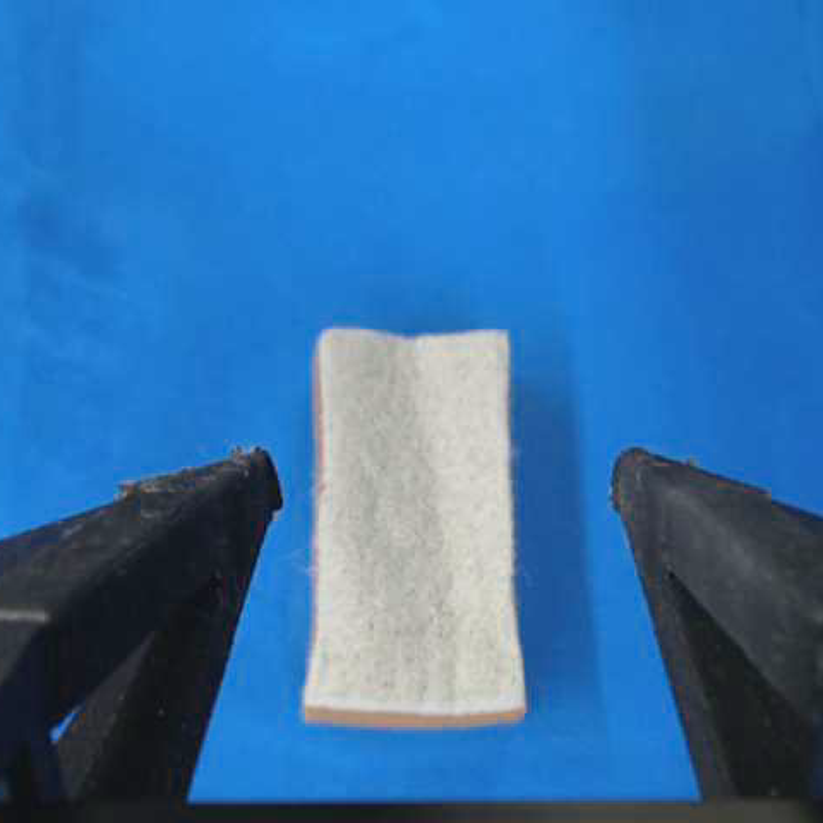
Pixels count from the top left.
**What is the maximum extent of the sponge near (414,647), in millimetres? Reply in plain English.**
Judging from the image, the sponge near (414,647) is about 109 millimetres long.

